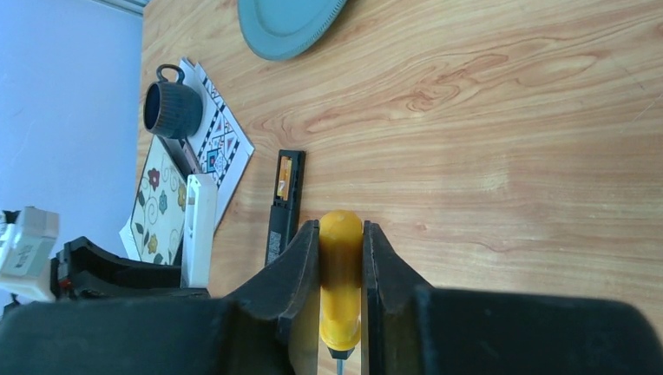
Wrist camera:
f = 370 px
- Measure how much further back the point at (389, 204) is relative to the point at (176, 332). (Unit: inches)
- 10.9 inches
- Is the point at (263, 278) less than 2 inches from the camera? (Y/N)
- N
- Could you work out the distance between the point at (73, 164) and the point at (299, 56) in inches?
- 23.5 inches
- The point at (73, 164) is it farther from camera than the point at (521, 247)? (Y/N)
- Y
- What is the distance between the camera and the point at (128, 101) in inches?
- 32.1 inches
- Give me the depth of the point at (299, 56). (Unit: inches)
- 16.0 inches
